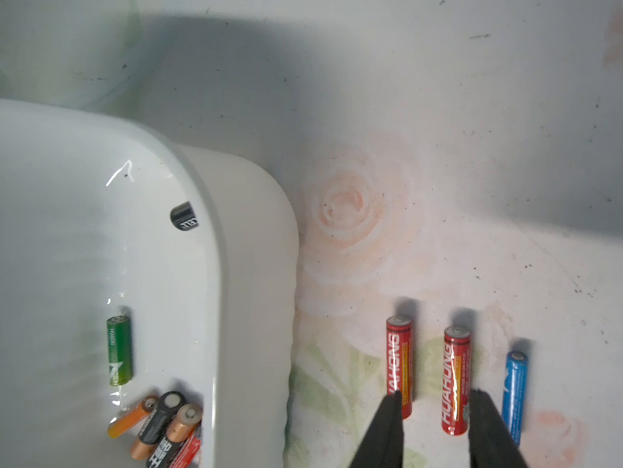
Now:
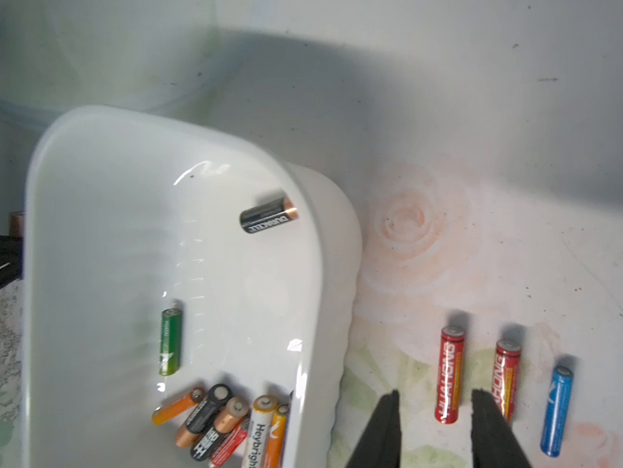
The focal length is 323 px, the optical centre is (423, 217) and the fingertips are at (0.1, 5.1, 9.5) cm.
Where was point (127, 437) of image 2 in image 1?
[81, 451]
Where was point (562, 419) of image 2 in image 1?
[519, 408]
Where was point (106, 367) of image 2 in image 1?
[50, 382]
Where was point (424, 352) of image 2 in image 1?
[374, 345]
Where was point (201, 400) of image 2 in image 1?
[153, 409]
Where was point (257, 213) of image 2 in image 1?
[186, 209]
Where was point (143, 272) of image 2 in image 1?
[82, 280]
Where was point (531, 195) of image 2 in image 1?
[471, 166]
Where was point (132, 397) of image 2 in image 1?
[83, 411]
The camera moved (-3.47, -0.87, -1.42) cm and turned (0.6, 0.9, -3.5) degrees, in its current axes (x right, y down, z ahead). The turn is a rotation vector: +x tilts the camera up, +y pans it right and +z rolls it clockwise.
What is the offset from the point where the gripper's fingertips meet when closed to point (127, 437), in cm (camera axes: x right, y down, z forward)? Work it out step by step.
Same point in image 1: (81, 451)
Lens distortion: small
With the camera's turn undone = (81, 451) rotated by (-0.6, -0.9, 3.5) degrees = (53, 438)
Disparity in x = 53 - 127 = -74 px
Pixels from centre = 53 - 423 = -370 px
Depth = (focal length × move right - pixels from centre × move ahead) / disparity = (323 × (-3.47) - (-370) × (-1.42)) / (-74) = (-1120.81 - 525.4) / (-74) = -1646.21 / (-74) = 22.2 cm
Right of the camera ≈ -20.5 cm
Down from the camera ≈ 14.1 cm
From the fingertips = (right, down, depth) - fingertips = (-20.5, 14.1, 22.2) - (0.1, 5.1, 9.5) = (-20.6, 9.0, 12.7) cm
Between the fingers? no
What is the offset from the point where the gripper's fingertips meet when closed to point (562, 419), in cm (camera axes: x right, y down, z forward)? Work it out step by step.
Same point in image 1: (519, 408)
Lens distortion: small
With the camera's turn undone = (519, 408) rotated by (-0.6, -0.9, 3.5) degrees = (502, 417)
Disparity in x = 502 - 562 = -60 px
Pixels from centre = 502 - 423 = 79 px
Depth = (focal length × move right - pixels from centre × move ahead) / disparity = (323 × (-3.47) - 79 × (-1.42)) / (-60) = (-1120.81 - (-112.18)) / (-60) = -1008.63 / (-60) = 16.8 cm
Right of the camera ≈ 7.3 cm
Down from the camera ≈ 9.8 cm
From the fingertips = (right, down, depth) - fingertips = (7.3, 9.8, 16.8) - (0.1, 5.1, 9.5) = (7.2, 4.7, 7.3) cm
Between the fingers? no
